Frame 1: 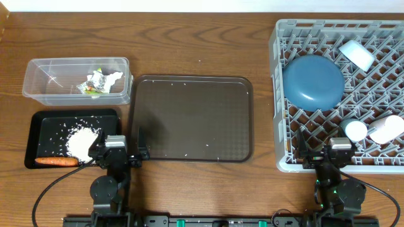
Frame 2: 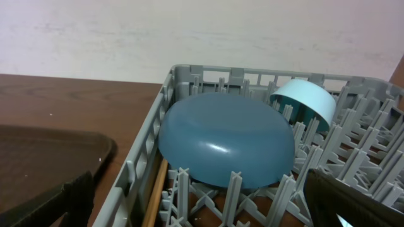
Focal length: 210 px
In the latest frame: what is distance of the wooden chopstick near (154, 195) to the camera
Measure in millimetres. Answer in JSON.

{"value_mm": 253}

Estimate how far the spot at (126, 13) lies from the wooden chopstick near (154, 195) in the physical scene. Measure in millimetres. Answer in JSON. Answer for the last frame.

{"value_mm": 462}

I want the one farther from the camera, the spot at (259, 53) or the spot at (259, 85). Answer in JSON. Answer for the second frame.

{"value": "spot at (259, 53)"}

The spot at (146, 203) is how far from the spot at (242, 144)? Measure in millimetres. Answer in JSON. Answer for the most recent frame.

{"value_mm": 132}

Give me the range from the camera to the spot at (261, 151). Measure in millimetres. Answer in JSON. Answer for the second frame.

{"value_mm": 232}

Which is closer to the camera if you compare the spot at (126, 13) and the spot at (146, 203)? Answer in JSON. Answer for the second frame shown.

{"value": "spot at (146, 203)"}

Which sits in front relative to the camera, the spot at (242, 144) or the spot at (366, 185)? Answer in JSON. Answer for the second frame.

{"value": "spot at (242, 144)"}

